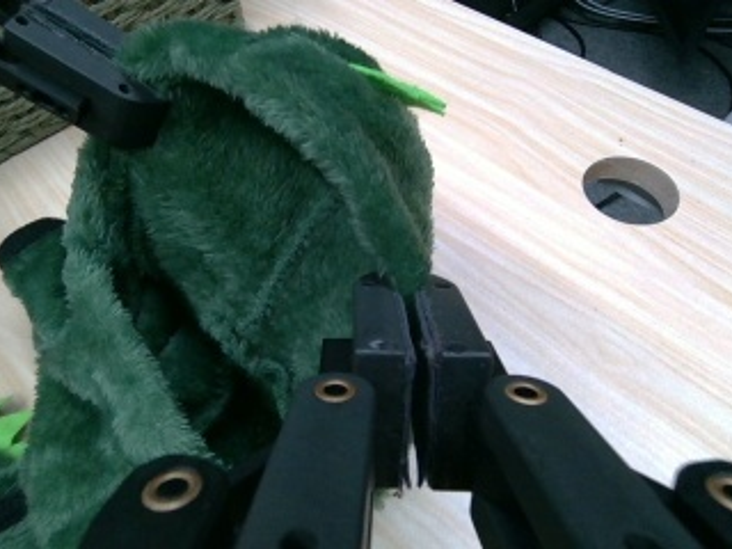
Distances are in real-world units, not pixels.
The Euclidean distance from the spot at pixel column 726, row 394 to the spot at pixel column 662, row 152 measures 14.4cm.
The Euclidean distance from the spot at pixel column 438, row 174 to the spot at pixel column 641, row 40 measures 150.8cm.
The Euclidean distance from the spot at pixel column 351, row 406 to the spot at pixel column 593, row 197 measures 26.3cm.
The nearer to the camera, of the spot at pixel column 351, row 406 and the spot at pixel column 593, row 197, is the spot at pixel column 351, row 406.
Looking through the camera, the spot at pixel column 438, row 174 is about 28.6cm away.
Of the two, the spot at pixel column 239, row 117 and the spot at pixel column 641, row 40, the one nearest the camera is the spot at pixel column 239, row 117.
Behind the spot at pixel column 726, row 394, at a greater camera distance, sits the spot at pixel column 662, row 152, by 7.6cm.
